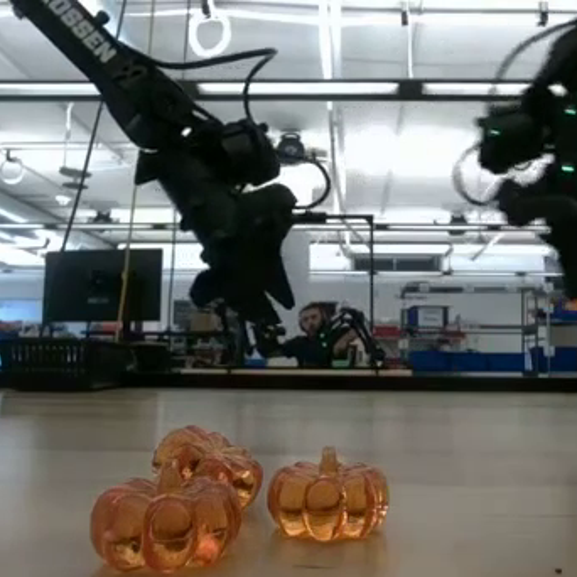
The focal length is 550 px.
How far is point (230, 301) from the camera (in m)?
0.58
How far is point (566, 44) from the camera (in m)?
0.56
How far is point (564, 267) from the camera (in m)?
0.57
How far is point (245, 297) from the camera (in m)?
0.58
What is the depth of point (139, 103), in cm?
53.7
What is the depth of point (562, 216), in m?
0.50
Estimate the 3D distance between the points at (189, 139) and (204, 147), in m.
0.02
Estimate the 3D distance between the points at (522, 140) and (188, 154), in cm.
35.7
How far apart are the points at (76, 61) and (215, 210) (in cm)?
19.5
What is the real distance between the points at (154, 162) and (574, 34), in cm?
44.7
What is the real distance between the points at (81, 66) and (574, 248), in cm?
52.7
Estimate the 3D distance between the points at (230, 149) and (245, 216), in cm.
14.0
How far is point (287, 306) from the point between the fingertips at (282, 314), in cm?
2.4
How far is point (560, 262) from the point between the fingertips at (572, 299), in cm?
4.3
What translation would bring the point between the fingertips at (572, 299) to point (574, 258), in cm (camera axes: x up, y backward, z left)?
4.2, 1.9, 0.6
